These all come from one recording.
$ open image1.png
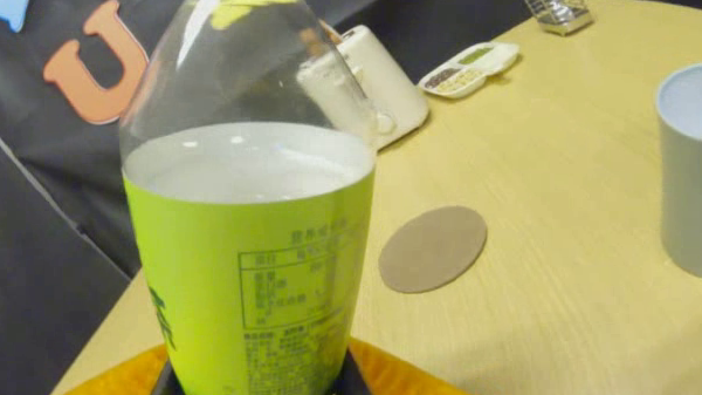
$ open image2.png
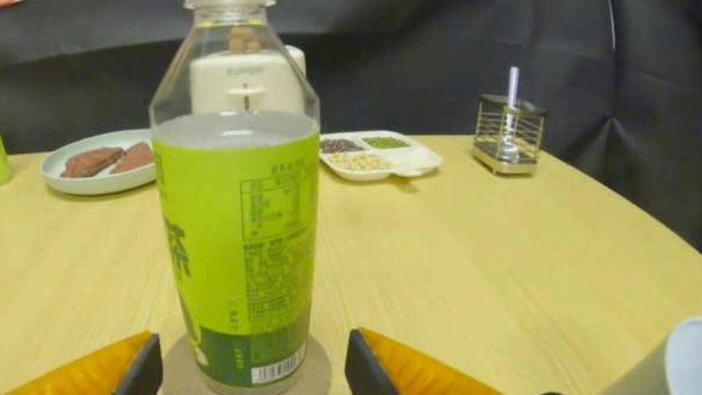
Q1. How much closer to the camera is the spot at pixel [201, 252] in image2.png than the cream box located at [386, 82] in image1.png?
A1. 14.0 inches

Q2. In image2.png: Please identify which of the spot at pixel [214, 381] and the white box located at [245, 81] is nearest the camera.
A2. The white box located at [245, 81]

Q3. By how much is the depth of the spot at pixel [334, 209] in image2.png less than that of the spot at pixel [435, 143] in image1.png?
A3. 4.1 inches

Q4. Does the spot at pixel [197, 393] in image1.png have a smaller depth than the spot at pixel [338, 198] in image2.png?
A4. Yep

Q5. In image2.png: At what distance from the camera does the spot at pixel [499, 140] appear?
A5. Around 18.9 inches

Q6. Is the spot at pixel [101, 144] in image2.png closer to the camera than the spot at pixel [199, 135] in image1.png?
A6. Nope

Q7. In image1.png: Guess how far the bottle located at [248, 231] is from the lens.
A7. Around 3.0 inches

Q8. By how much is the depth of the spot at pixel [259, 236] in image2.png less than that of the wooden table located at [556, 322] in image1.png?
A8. 2.3 inches

